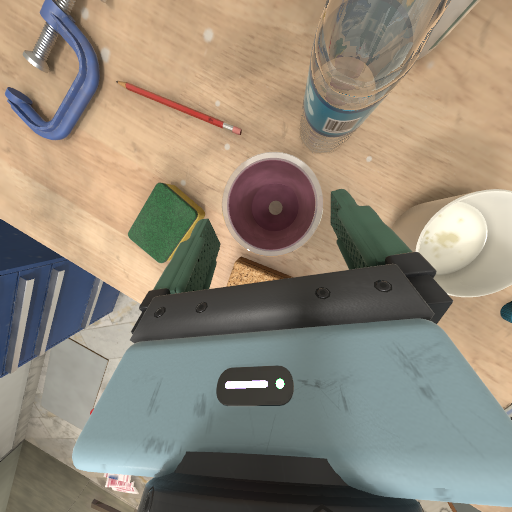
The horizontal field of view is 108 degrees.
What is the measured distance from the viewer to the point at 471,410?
0.03 metres

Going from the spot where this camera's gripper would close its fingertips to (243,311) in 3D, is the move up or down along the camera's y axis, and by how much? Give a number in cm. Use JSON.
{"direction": "down", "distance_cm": 4.8}

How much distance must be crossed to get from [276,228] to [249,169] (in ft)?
0.29

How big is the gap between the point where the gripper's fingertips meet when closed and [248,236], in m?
0.04

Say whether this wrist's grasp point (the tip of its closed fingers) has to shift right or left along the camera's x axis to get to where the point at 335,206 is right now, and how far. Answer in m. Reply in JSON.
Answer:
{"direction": "right", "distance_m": 0.043}

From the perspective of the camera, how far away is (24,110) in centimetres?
25.0

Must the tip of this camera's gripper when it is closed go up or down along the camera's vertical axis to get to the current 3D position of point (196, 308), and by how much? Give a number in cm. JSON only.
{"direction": "down", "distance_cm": 4.8}

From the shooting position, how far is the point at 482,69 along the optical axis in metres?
0.19

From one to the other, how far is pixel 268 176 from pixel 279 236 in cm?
6.4

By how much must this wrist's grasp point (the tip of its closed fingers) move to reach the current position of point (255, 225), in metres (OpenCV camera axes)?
(-0.011, -0.008, 0.072)

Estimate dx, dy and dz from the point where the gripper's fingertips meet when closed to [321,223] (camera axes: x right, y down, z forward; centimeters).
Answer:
(7.6, -1.4, 9.5)

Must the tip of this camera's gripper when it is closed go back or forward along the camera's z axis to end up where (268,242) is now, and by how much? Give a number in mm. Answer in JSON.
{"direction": "forward", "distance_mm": 41}

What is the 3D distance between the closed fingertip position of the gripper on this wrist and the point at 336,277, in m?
0.10

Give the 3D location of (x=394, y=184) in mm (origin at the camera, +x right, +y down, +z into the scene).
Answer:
(167, -86, 222)

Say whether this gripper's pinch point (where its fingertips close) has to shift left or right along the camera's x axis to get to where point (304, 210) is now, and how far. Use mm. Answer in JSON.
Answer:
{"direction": "right", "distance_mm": 40}

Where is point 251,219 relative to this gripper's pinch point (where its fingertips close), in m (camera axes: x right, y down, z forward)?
(-0.016, -0.015, 0.071)

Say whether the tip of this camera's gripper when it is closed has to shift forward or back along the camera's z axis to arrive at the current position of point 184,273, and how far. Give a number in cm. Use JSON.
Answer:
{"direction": "back", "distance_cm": 4.6}

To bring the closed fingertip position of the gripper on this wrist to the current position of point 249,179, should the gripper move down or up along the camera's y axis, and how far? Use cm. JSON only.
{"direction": "up", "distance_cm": 4.6}

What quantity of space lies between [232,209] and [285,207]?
91mm

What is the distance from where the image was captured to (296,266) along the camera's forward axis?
10.43 inches
